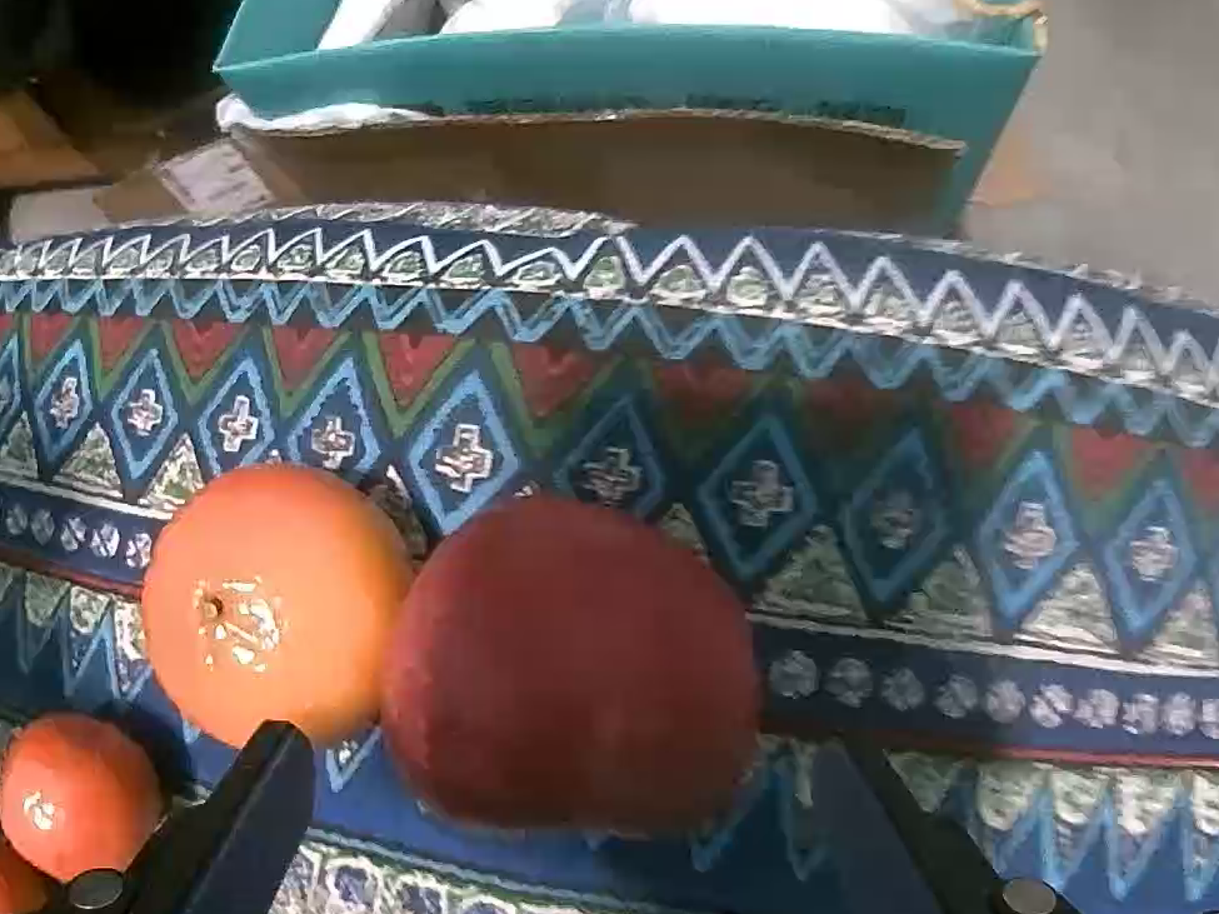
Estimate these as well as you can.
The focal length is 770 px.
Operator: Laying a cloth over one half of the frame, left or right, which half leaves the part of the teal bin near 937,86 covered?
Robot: Right
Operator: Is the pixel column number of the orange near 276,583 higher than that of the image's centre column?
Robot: No
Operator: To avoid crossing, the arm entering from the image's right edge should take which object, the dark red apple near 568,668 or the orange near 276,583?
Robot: The dark red apple
